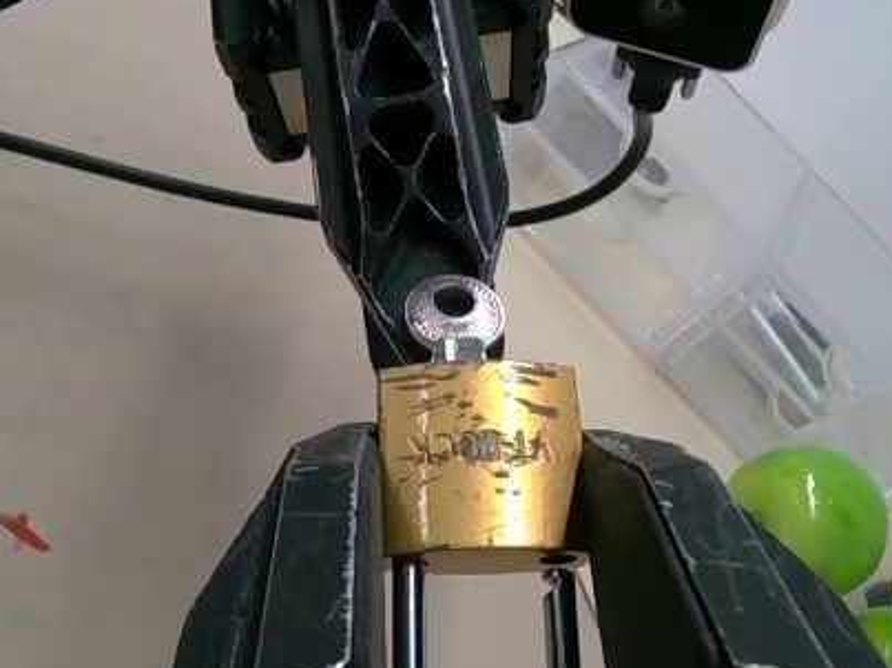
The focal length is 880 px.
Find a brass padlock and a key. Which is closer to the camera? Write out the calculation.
Brass padlock: at (479, 461), depth ≈ 9.4 cm
Key: at (457, 317), depth ≈ 11.6 cm
Compare the depths: 9.4 < 11.6
Answer: brass padlock
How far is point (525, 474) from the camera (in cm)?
9.3
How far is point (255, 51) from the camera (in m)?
0.15
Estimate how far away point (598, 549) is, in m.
0.09
